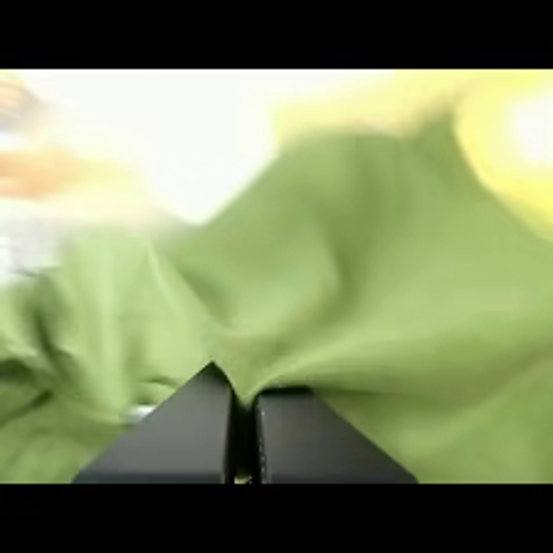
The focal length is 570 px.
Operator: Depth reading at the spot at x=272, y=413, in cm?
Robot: It's roughly 11.6 cm from the lens.
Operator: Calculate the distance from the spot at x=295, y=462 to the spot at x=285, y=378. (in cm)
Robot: About 3.3 cm, straight-line.
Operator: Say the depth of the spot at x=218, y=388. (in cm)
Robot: About 13.2 cm from the camera.
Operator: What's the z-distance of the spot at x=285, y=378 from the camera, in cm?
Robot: 12.9 cm from the camera.
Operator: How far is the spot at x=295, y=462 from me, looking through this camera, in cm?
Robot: I'd estimate 9.8 cm.
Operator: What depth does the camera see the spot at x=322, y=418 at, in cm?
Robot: Estimated at 11.1 cm.
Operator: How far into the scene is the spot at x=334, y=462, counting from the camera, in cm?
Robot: Estimated at 9.7 cm.
